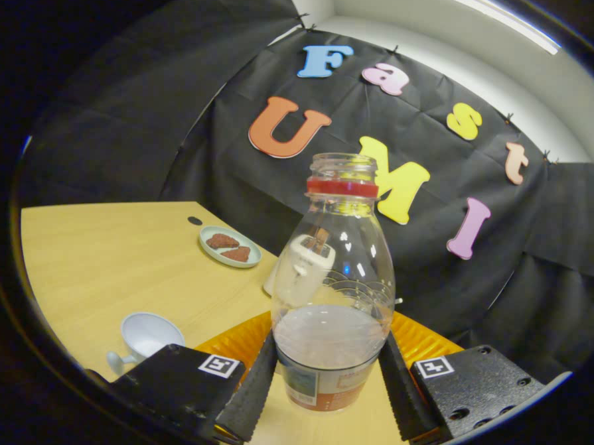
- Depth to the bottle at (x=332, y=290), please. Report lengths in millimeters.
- Close to 86 mm.
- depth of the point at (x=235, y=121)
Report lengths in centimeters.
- About 90.2 cm from the camera.
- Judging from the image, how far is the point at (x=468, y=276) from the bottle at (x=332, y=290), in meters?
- Approximately 1.024 m.
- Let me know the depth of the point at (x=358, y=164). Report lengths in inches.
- Approximately 3.5 in.
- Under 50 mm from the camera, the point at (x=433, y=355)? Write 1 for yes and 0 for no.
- 0
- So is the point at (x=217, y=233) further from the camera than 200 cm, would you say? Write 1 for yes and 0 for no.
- 0
